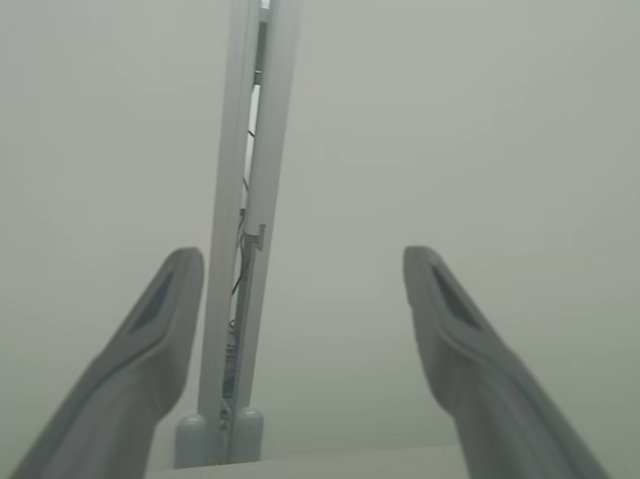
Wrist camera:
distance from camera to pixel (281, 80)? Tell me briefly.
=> Close to 59.1 cm.
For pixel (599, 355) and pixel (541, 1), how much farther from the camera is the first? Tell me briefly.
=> Close to 23.2 cm.
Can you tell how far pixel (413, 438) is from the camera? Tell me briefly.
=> 82.1 cm.
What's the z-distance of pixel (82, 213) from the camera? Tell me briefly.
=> Roughly 56.5 cm from the viewpoint.
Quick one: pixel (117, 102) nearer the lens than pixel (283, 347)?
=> yes
